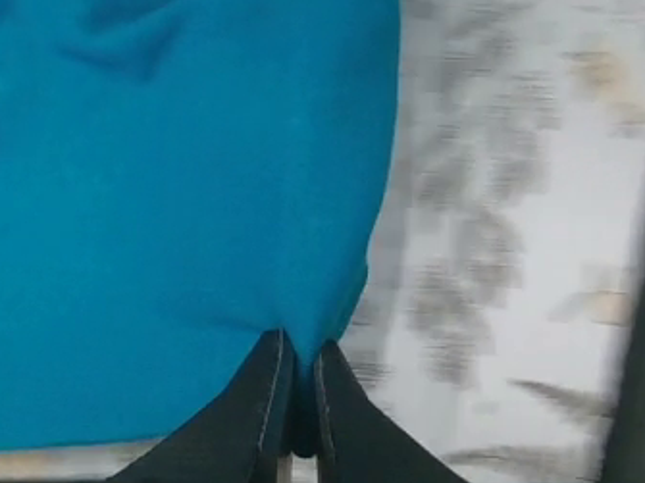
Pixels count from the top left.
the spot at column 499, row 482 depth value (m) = 0.188
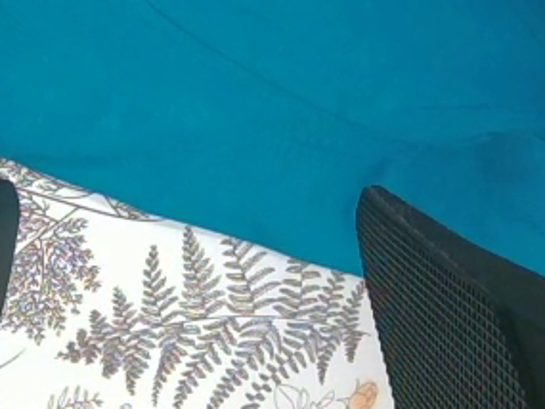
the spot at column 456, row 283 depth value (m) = 0.099
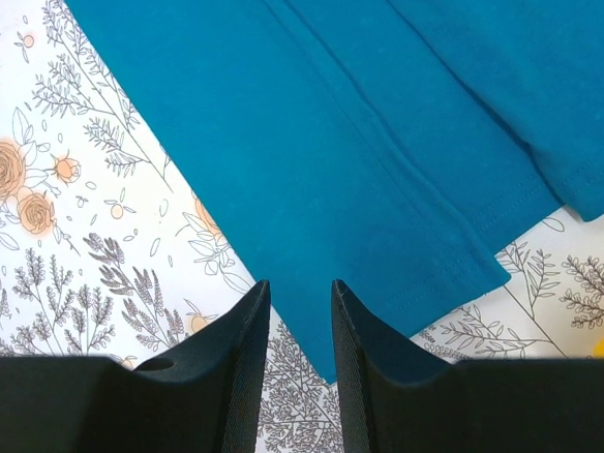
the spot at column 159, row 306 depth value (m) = 0.249
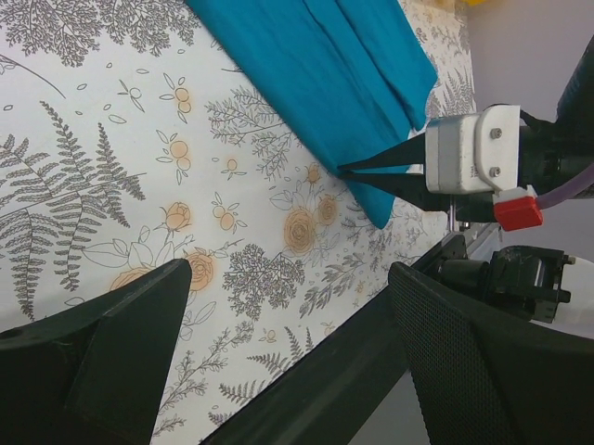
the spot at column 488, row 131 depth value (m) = 0.185
